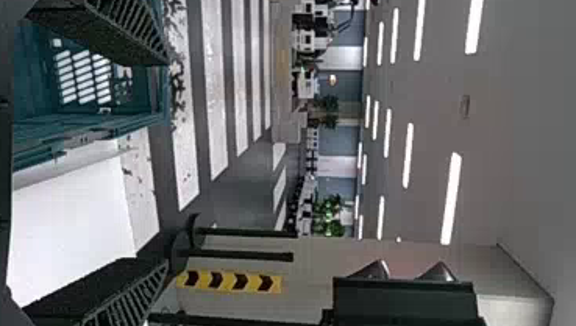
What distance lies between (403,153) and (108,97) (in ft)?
22.16

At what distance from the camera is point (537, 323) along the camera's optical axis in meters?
2.32

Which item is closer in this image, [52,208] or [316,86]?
[52,208]

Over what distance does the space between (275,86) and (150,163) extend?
4965 millimetres

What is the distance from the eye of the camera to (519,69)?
276.7 cm

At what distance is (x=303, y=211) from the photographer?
1002.7 cm

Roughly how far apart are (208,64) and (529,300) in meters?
3.13

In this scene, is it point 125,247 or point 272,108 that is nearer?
point 125,247

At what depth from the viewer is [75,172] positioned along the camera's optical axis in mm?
503

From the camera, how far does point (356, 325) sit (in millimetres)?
1690

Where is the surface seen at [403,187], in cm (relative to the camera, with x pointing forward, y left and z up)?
(660.9, -227.3, -49.2)

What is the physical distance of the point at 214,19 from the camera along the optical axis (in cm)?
321.8

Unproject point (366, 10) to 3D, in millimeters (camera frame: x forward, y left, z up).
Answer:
(12196, -2843, 5576)

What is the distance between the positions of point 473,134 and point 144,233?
3.34 meters

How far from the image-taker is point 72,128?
1.071 feet

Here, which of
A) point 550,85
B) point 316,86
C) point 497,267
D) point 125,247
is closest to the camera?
point 125,247

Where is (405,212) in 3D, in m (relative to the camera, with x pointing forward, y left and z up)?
(6.436, -2.245, -0.958)

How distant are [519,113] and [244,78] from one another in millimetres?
3083

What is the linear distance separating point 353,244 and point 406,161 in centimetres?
382.2

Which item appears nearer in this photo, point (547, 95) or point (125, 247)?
point (125, 247)

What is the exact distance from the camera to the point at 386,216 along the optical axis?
8191mm

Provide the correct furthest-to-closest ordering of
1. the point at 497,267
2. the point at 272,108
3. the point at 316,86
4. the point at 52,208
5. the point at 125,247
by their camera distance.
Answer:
the point at 316,86 → the point at 272,108 → the point at 497,267 → the point at 125,247 → the point at 52,208

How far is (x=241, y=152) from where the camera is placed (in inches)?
172.75
